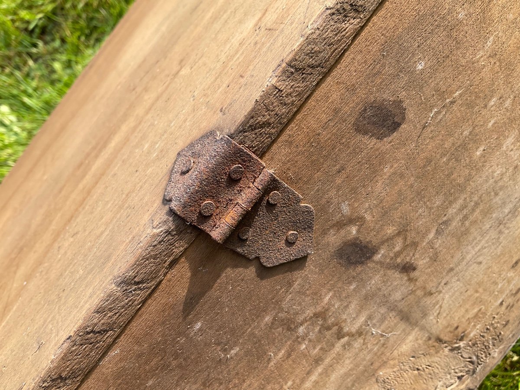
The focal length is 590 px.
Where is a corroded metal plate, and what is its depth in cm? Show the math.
Location: (239, 201)
Endpoints: (177, 156), (311, 251)
Apparent span = √((311 − 177)² + (251 − 156)²) = 164 px
Real span ≈ 7.0 cm
Distance = focal length × real span ÷ apparent span = 590 × 7.0 ÷ 164 = 25.2 cm
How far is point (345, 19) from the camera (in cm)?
24.6
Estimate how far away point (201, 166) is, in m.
0.245
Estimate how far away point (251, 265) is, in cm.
27.3
